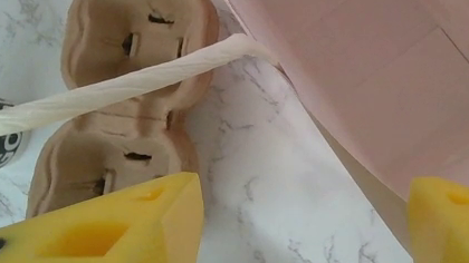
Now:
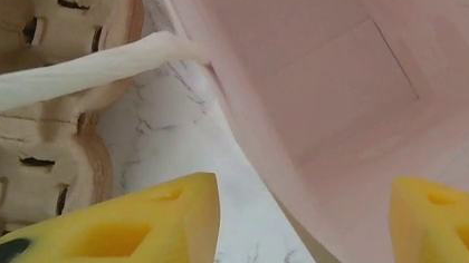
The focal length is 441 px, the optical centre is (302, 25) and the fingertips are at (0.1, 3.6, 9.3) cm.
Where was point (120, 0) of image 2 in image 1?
[197, 13]
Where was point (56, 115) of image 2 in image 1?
[149, 113]
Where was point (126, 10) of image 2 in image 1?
[202, 20]
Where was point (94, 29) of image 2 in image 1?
[178, 40]
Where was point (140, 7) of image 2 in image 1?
[215, 18]
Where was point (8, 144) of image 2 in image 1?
[114, 139]
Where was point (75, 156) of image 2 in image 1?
[166, 150]
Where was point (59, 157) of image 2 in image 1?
[154, 152]
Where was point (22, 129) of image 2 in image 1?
[124, 126]
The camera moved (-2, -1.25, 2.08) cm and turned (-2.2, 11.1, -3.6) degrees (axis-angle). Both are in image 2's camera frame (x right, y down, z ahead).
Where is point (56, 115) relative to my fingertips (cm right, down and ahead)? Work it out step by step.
Same point in image 1: (149, 113)
Lens distortion: small
Corrected for the turn = (149, 113) rotated by (2.2, -11.1, 3.6) degrees = (41, 89)
Disparity in y = 89 − 115 = -26 px
Pixels from centre = 89 − 25 = 64 px
Depth = (focal length × move down − pixels from centre × move ahead) / disparity = (441 × (-1.25) − 64 × 2.08) / (-26) = (-551.25 − 133.12) / (-26) = -684.37 / (-26) = 26.3 cm
Right of the camera = (x − centre x) × depth / focal length = (56 − 302) × 26.3 / 441 = -14.7 cm
Down from the camera = (y − centre y) × depth / focal length = (115 − 25) × 26.3 / 441 = 5.4 cm
From the fingertips = (right, down, depth) − fingertips = (-14.7, 5.4, 26.3) − (0.1, 3.6, 9.3) = (-14.8, 1.8, 17.0) cm
Would closing now pinch that exact spot? no
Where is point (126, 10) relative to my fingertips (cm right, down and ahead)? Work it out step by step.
Same point in image 1: (202, 20)
Lens distortion: small
Corrected for the turn = (202, 20) rotated by (2.2, -11.1, 3.6) degrees = (108, -7)
Disparity in x = 108 − 126 = -18 px
Pixels from centre = 108 − 302 = -194 px
Depth = (focal length × move right − pixels from centre × move ahead) / disparity = (441 × (-2) − (-194) × 2.08) / (-18) = (-882 − (-403.52)) / (-18) = -478.48 / (-18) = 26.6 cm
Right of the camera = (x − centre x) × depth / focal length = (126 − 302) × 26.6 / 441 = -10.6 cm
Down from the camera = (y − centre y) × depth / focal length = (10 − 25) × 26.6 / 441 = -0.9 cm
From the fingertips = (right, down, depth) − fingertips = (-10.6, -0.9, 26.6) − (0.1, 3.6, 9.3) = (-10.7, -4.5, 17.3) cm
Would closing now pinch that exact spot? no
